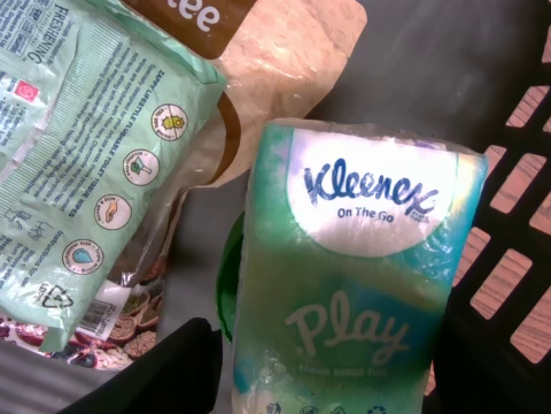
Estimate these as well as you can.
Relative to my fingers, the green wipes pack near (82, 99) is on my left.
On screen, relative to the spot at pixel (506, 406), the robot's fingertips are higher.
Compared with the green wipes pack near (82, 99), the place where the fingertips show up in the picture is lower.
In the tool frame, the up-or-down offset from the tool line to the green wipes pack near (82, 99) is 4.9 centimetres up.
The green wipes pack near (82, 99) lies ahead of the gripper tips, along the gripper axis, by 6.0 centimetres.
